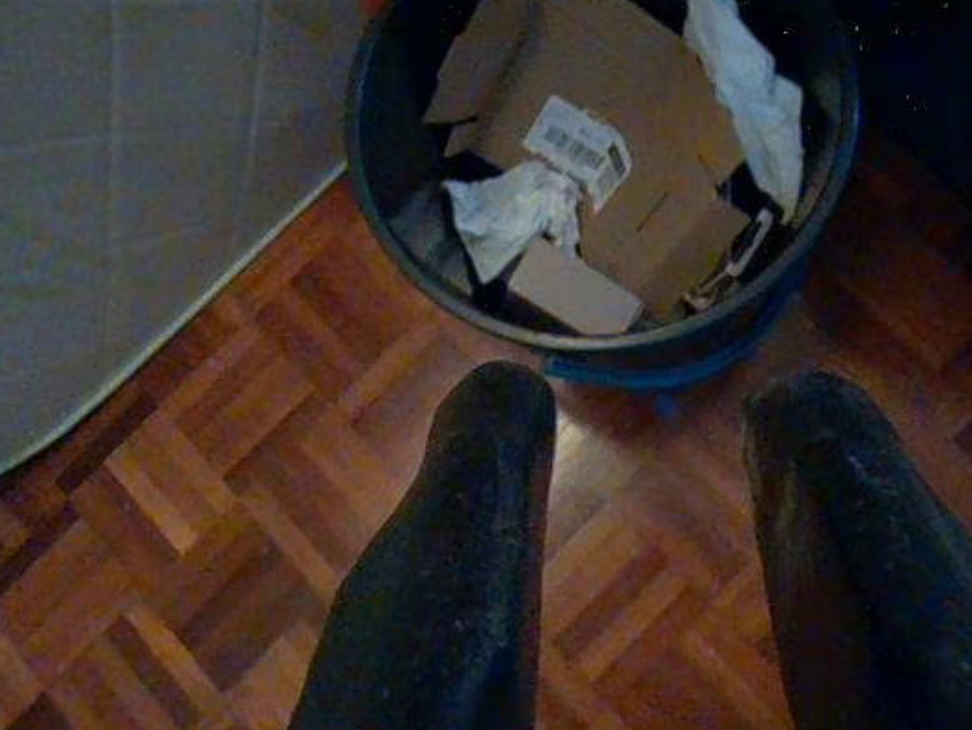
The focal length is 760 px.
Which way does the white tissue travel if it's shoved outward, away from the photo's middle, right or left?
right

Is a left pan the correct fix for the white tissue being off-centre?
no

